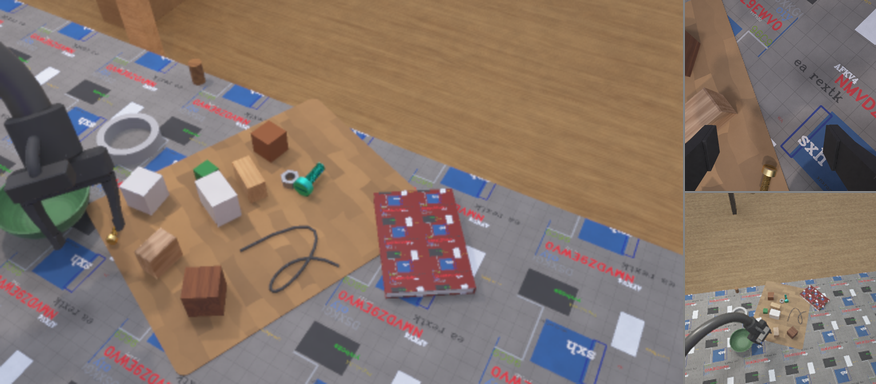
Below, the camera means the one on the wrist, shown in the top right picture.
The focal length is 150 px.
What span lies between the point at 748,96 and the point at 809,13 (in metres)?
0.13

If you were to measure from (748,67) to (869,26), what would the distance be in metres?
0.15

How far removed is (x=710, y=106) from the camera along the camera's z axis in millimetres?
133

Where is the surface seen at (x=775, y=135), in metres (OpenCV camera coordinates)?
(-0.006, 0.045, 0.169)

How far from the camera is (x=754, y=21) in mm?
195

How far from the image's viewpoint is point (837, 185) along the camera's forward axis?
15.8 cm

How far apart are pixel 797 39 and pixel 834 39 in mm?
44

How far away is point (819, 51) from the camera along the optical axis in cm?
18.3

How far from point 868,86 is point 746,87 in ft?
0.45

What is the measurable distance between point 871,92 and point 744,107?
0.14 metres

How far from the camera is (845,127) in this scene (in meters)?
0.17

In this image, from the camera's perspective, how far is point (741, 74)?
182mm

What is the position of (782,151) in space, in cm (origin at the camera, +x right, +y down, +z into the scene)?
(0.2, 6.1, 16.6)

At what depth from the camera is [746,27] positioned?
195 mm

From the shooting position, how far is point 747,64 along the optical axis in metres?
0.19

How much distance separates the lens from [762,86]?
18.0 centimetres

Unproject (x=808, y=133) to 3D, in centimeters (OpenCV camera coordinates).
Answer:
(3.0, 4.1, 16.8)
